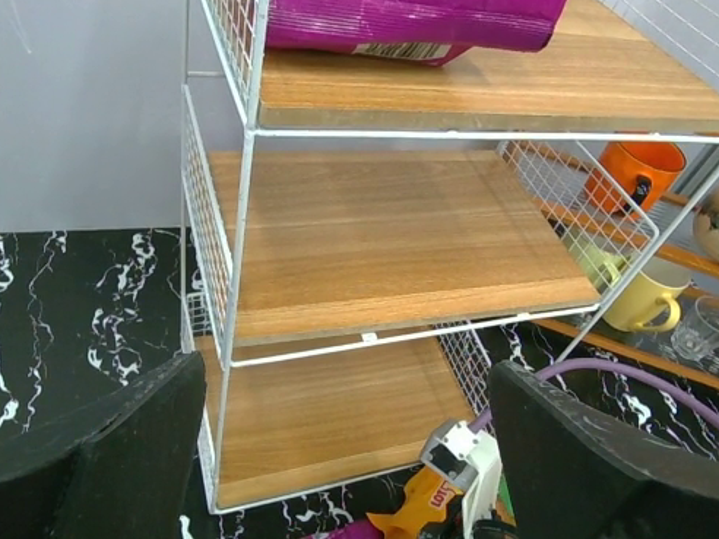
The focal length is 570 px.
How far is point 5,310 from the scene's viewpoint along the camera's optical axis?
60.0 cm

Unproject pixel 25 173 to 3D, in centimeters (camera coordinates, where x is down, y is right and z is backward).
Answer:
(-10.5, -36.5, -62.0)

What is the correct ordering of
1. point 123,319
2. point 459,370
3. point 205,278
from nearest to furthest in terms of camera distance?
point 205,278 → point 123,319 → point 459,370

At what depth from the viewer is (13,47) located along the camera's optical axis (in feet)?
1.711

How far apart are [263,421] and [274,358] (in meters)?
0.235

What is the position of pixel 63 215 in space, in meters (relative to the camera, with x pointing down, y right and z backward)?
(-0.064, -0.353, -0.676)

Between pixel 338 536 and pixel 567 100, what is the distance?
0.388 m

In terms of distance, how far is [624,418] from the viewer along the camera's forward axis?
689 millimetres

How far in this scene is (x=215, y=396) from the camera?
0.570 m

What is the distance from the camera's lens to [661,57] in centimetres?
36.9

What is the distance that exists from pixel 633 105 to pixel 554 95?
4.9 cm

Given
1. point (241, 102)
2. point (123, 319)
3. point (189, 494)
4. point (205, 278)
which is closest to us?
point (241, 102)

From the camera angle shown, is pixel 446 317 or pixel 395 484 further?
pixel 395 484

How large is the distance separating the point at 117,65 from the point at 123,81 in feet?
0.057

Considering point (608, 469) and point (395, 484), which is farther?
point (395, 484)

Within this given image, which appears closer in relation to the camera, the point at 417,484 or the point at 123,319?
the point at 417,484

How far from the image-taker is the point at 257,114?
226 millimetres

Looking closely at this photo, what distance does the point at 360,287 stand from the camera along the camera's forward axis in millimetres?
397

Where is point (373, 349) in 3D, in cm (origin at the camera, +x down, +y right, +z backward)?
(9.4, 1.6, -66.0)

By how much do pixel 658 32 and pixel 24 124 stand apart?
747mm

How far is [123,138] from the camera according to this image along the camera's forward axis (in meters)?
0.623

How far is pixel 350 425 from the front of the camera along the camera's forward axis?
586 millimetres

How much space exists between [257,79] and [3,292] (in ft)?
1.768
